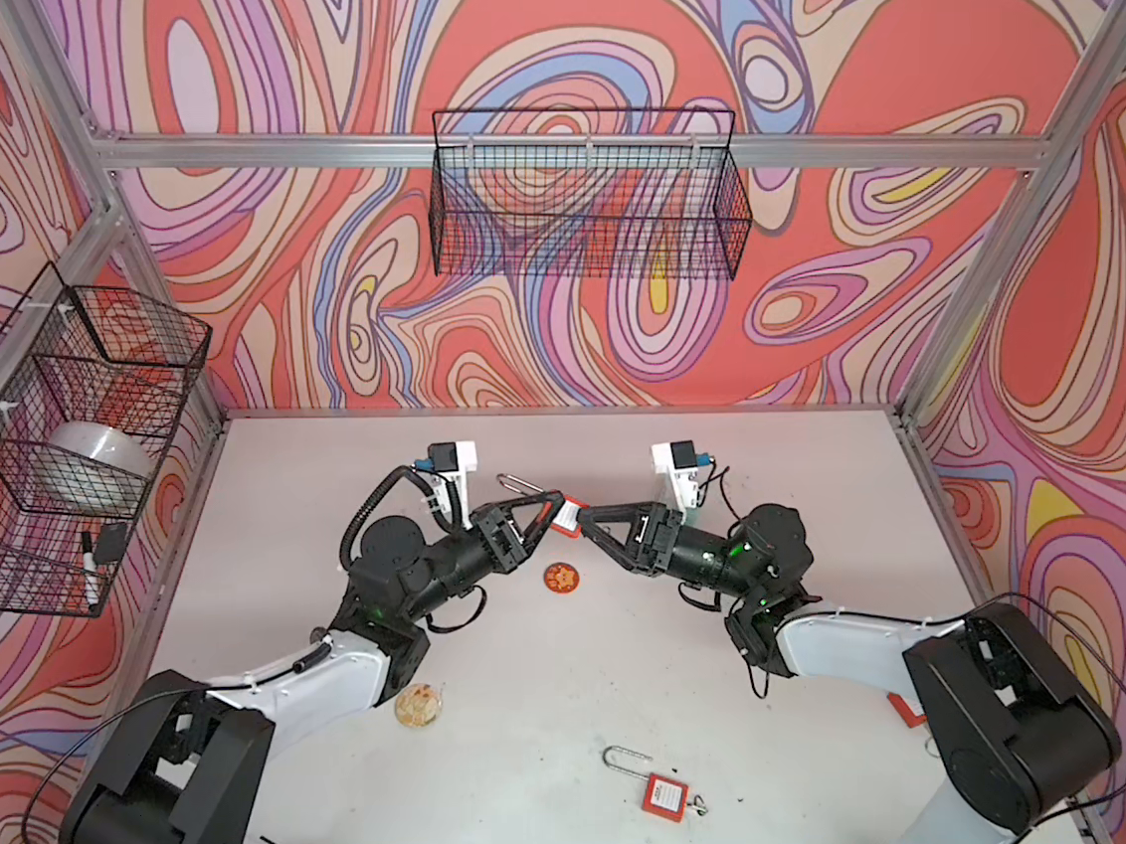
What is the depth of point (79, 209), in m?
0.92
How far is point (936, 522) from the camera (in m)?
1.11
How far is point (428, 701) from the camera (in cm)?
90.0
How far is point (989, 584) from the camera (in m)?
1.08
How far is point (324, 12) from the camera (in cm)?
83.2
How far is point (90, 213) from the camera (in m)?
0.93
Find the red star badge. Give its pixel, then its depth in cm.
(562, 578), 102.3 cm
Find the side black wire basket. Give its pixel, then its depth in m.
(20, 499), 0.750 m
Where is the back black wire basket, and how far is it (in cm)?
(633, 193), 100.4 cm
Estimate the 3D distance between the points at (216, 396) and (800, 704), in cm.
101.5
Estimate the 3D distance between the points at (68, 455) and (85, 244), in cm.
34.7
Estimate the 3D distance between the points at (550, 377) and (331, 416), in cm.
38.5
